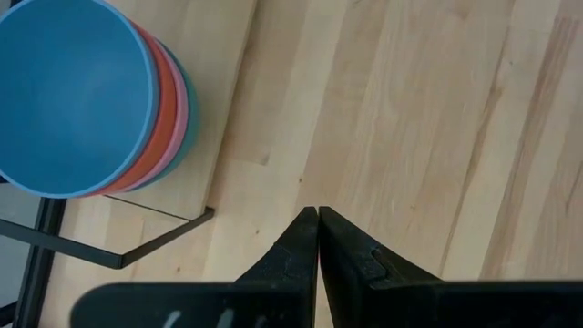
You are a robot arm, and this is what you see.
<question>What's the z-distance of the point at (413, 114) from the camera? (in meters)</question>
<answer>0.353 meters</answer>
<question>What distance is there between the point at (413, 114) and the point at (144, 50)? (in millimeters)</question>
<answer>289 millimeters</answer>
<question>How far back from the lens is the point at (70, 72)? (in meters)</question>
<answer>0.260 meters</answer>
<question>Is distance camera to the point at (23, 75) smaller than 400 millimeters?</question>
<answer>Yep</answer>
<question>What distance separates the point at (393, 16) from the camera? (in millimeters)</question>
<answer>353 millimeters</answer>
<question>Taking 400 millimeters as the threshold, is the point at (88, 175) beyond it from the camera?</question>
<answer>Nope</answer>
